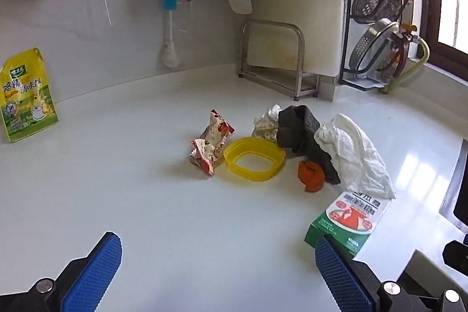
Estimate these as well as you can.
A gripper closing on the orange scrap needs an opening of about 2.9 centimeters.
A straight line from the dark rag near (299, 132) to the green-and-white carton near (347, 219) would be 13.5 centimeters long.
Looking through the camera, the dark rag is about 30.0 centimeters away.
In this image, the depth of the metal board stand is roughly 53.4 centimeters.
